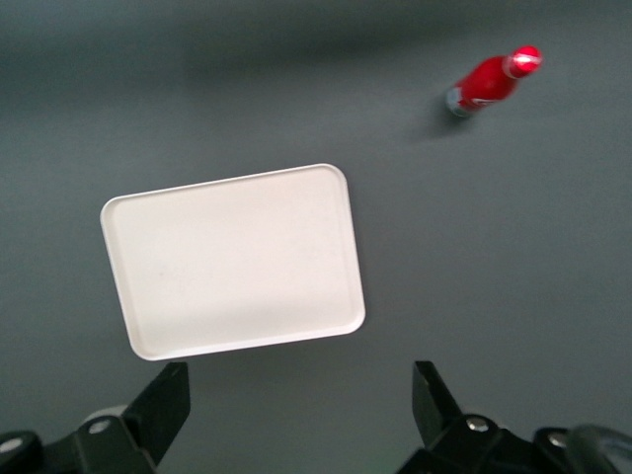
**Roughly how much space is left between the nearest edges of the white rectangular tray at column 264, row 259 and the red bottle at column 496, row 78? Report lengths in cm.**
17.8 centimeters

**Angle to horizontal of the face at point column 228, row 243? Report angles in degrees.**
0°

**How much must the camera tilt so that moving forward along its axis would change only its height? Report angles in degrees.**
8°

